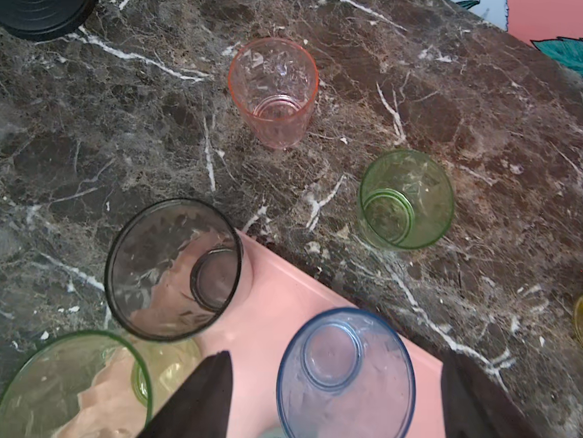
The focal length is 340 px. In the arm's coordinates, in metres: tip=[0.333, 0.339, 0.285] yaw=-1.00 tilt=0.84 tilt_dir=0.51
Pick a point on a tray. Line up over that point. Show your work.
Tray: pixel (254, 330)
Spot straight below the gripper: (316, 342)
Gap right in the picture ≈ -0.057 m
Gap up in the picture ≈ 0.003 m
Picture right, in the arm's axes = (cos(yaw), sin(yaw)) = (cos(-1.00), sin(-1.00)) = (0.540, -0.841)
Picture up, in the arm's axes = (-sin(yaw), cos(yaw)) = (0.841, 0.540)
Move = gap right * picture right + gap up * picture up = -0.057 * (0.540, -0.841) + 0.003 * (0.841, 0.540) = (-0.028, 0.050) m
New position = tip + move = (0.333, 0.339) + (-0.028, 0.050) = (0.305, 0.389) m
Distance to move = sqrt((-0.028)^2 + 0.050^2) = 0.057 m
Already lined up (within 0.02 m)? 0.057 >= 0.02, so no
